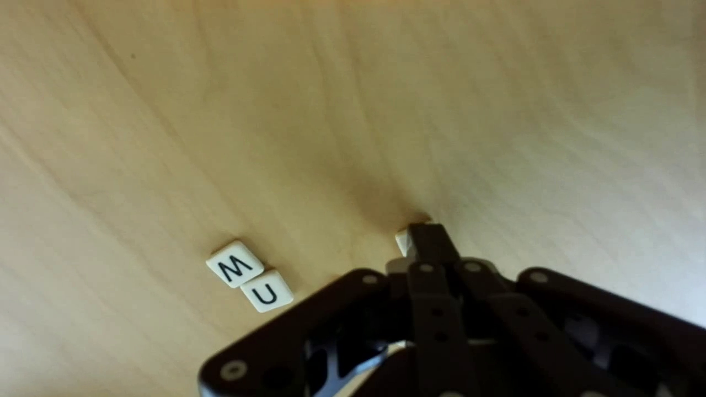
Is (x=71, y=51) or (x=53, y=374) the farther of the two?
(x=53, y=374)

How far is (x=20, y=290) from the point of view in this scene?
0.618ft

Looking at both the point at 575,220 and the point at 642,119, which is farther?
the point at 575,220

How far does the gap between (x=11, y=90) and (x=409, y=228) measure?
0.15 metres

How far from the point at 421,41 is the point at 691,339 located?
0.370ft

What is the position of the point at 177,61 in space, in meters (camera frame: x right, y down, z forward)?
(-0.062, -0.049, 0.141)

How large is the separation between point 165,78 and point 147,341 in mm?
136

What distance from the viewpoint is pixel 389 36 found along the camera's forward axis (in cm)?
13.8

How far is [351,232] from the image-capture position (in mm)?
176

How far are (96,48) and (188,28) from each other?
0.03m

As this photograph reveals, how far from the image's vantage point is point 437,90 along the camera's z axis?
0.483ft

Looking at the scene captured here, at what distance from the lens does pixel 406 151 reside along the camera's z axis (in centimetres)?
15.9

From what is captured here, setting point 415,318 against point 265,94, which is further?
point 265,94

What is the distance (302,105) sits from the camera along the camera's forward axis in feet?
0.49

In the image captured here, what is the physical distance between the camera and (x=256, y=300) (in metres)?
0.19

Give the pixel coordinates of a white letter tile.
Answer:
(402, 241)

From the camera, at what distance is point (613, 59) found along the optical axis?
0.14 metres

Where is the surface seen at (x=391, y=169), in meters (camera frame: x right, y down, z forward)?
(0.014, -0.013, 0.162)
